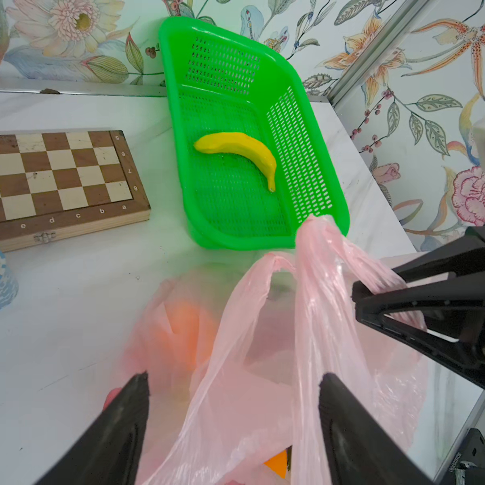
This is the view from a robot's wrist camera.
Query: Okay, so there's the banana. Is the board at column 5, row 180 farther from the camera than that, or closer?
Result: Closer
Query: Without touching the camera, which way should the board at column 5, row 180 be moved sideways so that it's centred horizontally in the frame?
Result: Right
Query: quick check: gripper to the left of the banana? Reply YES or NO.
Result: YES
